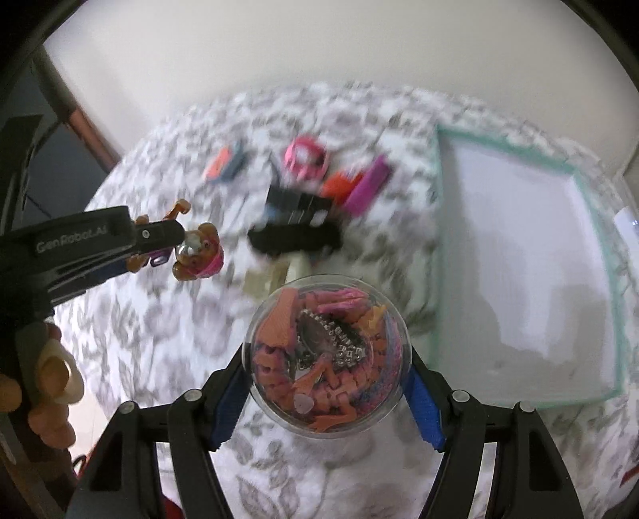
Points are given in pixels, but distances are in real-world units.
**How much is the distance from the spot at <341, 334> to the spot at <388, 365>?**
0.9 inches

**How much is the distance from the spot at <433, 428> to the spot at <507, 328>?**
5.9 inches

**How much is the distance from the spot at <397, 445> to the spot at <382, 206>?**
8.4 inches

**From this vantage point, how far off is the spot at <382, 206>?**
9.2 inches

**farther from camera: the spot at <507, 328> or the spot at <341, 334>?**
the spot at <507, 328>

